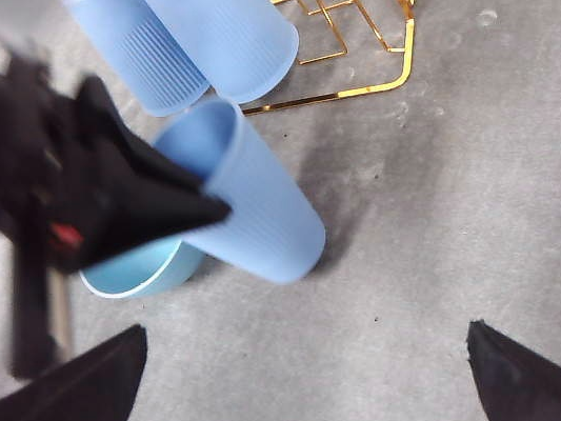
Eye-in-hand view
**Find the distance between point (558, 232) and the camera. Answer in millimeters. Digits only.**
261

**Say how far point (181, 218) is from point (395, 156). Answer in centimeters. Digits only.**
18.4

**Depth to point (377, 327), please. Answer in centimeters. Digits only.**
29.6

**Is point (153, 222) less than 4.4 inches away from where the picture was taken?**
no

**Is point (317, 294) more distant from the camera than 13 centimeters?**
yes

